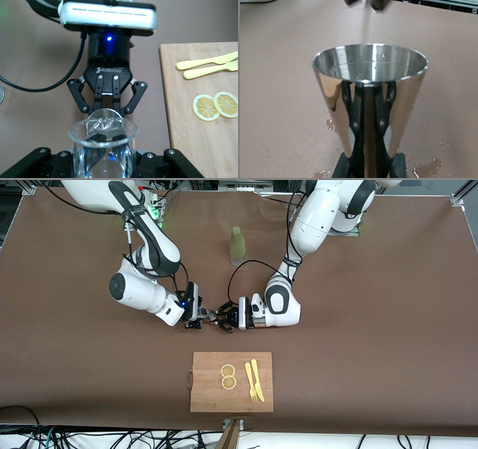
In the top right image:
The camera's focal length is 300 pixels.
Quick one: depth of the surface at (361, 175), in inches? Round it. 5
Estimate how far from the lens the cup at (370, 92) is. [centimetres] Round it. 11
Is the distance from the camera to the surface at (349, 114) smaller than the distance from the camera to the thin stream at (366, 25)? yep
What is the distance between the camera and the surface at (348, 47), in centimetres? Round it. 15
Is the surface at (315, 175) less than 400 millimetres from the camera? yep
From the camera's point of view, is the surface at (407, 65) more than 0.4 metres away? nope
